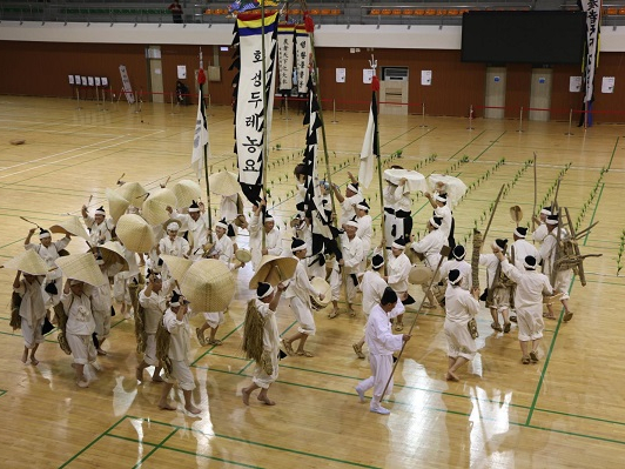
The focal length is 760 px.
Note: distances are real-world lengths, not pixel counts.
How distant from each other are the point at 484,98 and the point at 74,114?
1746cm

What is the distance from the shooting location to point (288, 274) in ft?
29.6

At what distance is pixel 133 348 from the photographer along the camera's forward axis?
10669 millimetres

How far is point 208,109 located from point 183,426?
26.2 meters

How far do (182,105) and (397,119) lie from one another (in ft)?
34.0

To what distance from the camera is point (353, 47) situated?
31468 mm

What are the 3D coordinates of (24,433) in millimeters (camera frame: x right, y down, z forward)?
(-3252, 2239, 8552)

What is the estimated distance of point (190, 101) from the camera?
35283mm

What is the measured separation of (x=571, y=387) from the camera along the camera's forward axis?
937cm

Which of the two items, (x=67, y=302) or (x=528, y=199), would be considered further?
(x=528, y=199)

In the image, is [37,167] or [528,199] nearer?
[528,199]

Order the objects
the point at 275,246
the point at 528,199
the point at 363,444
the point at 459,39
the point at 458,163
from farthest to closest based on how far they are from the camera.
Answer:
the point at 459,39, the point at 458,163, the point at 528,199, the point at 275,246, the point at 363,444

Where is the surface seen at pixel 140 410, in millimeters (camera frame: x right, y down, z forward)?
(-2042, 2091, 8984)

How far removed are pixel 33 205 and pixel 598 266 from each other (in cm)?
1268

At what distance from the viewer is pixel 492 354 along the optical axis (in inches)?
408

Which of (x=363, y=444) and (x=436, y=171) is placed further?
(x=436, y=171)

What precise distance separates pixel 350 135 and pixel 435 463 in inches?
788

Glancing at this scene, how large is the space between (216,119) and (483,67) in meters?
10.9

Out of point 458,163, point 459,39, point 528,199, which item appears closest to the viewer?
point 528,199

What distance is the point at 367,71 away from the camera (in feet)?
104

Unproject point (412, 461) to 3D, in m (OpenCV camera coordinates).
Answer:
(1.06, 2.38, 7.93)

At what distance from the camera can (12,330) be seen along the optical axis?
440 inches

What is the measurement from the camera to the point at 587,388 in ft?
30.6
